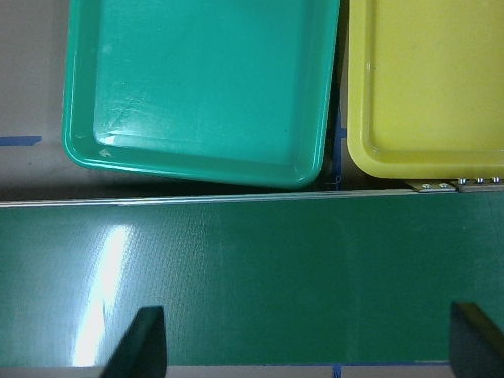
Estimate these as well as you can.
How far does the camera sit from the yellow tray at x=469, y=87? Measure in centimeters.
Estimated at 45.4 cm.
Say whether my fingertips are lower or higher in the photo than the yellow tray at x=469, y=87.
The fingertips are lower in the photo.
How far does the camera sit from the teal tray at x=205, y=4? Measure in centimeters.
Estimated at 45.7 cm.
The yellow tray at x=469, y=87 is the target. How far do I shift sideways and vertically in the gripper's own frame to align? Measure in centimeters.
It's 18.2 cm right and 8.1 cm up.
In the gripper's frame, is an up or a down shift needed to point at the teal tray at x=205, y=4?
Move up.
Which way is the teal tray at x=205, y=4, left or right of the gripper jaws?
Left, that's it.
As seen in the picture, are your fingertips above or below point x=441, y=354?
In the picture, the fingertips are above point x=441, y=354.
